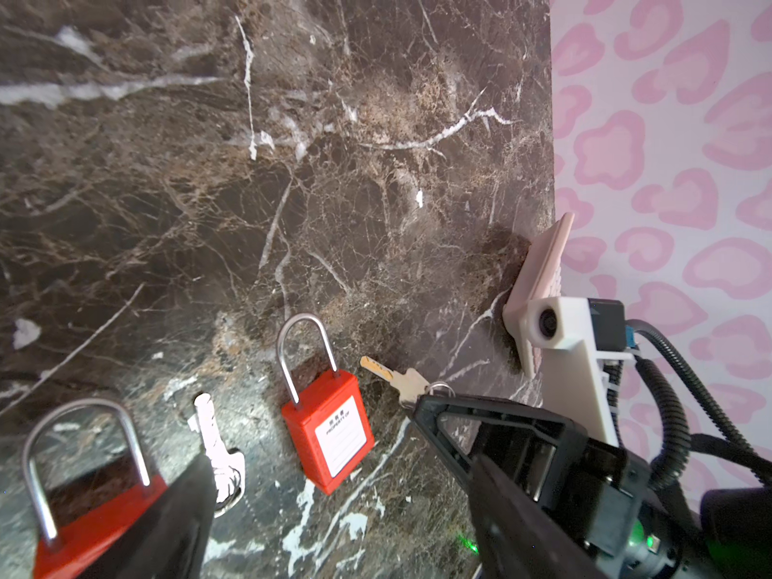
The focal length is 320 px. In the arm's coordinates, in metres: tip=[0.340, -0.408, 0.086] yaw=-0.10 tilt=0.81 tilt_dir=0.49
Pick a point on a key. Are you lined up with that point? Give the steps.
Key: pixel (227, 461)
Spot straight below the gripper: (227, 401)
Error right in the picture ≈ 0.000 m
Error up in the picture ≈ -0.026 m
Picture right, in the arm's axes = (cos(yaw), sin(yaw)) = (cos(-0.10), sin(-0.10)) = (0.995, -0.100)
Picture up, in the arm's axes = (-sin(yaw), cos(yaw)) = (0.100, 0.995)
Move = error right × picture right + error up × picture up = 0.000 × (0.995, -0.100) + (-0.026) × (0.100, 0.995) = (-0.003, -0.026) m
New position = tip + move = (0.340, -0.408) + (-0.003, -0.026) = (0.337, -0.434) m
Distance to move = √((-0.003)² + (-0.026)²) = 0.026 m
Lined up (within 0.02 m)? 0.026 ≥ 0.02, so no
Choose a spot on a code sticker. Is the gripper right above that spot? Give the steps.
Code sticker: pixel (339, 433)
Spot straight below the gripper: (227, 401)
Error right in the picture ≈ 0.053 m
Error up in the picture ≈ -0.023 m
Picture right, in the arm's axes = (cos(yaw), sin(yaw)) = (cos(-0.10), sin(-0.10)) = (0.995, -0.100)
Picture up, in the arm's axes = (-sin(yaw), cos(yaw)) = (0.100, 0.995)
Move = error right × picture right + error up × picture up = 0.053 × (0.995, -0.100) + (-0.023) × (0.100, 0.995) = (0.050, -0.028) m
New position = tip + move = (0.340, -0.408) + (0.050, -0.028) = (0.390, -0.436) m
Distance to move = √(0.050² + (-0.028)²) = 0.057 m
Lined up (within 0.02 m)? 0.057 ≥ 0.02, so no
